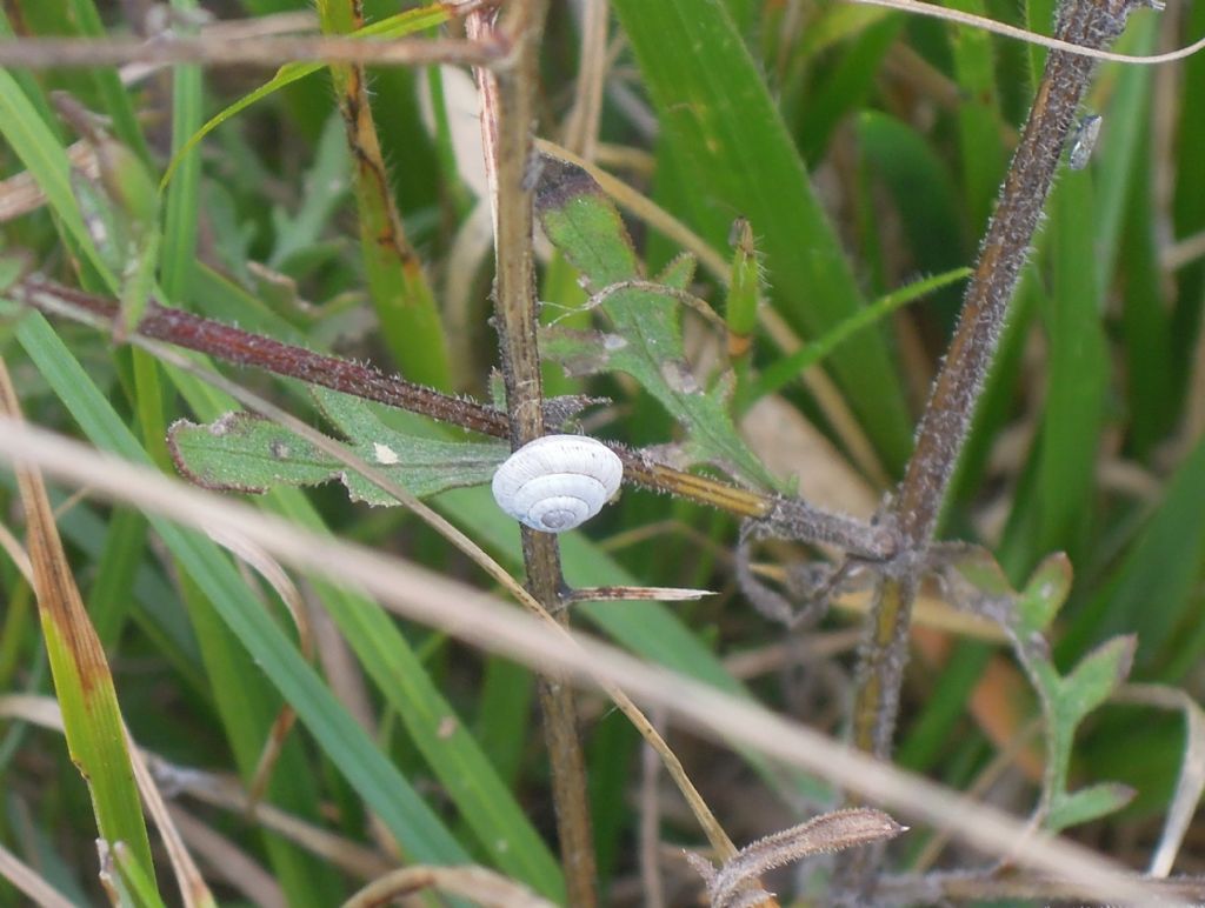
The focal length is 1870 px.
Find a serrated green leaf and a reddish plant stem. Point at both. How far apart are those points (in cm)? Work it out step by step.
Serrated green leaf: at (304, 463), depth: about 16.7 cm
Reddish plant stem: at (451, 411), depth: about 16.3 cm
Gap across the image: about 1.4 cm
Depth gap = 16.7 - 16.3 = 0.4 cm
Straight-line distance = sqrt(gap across the image^2 + depth gap^2) = sqrt(1.4^2 + 0.4^2) = 1.5 cm
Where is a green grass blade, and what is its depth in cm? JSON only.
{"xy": [254, 621], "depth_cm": 20.1}
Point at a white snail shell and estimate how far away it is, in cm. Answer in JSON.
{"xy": [557, 482], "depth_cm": 16.1}
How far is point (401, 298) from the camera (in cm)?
22.9
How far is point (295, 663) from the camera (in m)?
0.203
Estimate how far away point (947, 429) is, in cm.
18.2
